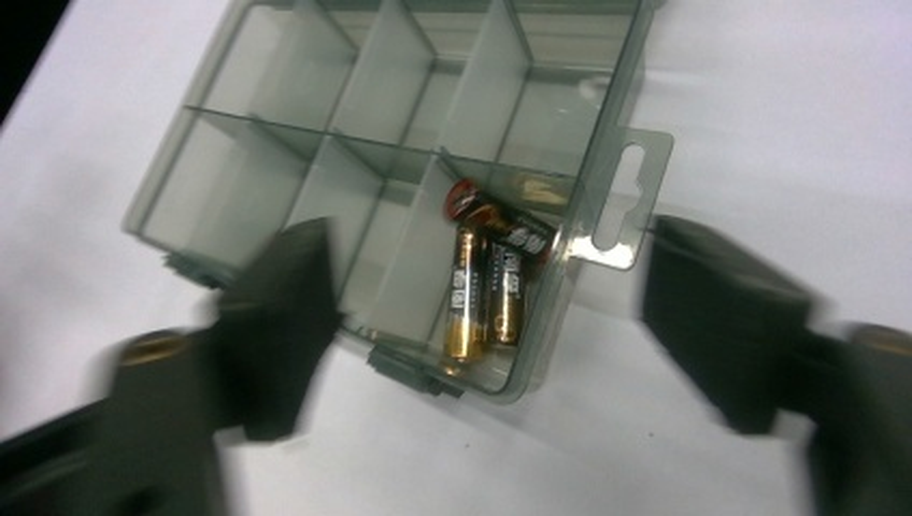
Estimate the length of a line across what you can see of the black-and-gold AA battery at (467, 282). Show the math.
Real span ≈ 4.6 cm
Edges: (462, 362), (472, 229)
Span in pixels = √((472 - 462)² + (362 - 229)²) = 133 px
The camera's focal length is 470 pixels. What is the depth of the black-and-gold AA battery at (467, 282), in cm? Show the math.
Depth = focal length · real span / span in pixels = 470 · 4.6 / 133 = 16.3 cm
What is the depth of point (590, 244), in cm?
13.2
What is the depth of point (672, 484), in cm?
13.7
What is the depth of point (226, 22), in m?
0.231
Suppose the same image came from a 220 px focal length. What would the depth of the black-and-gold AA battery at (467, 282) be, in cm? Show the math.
Depth = focal length · real span / span in pixels = 220 · 4.6 / 133 = 7.6 cm
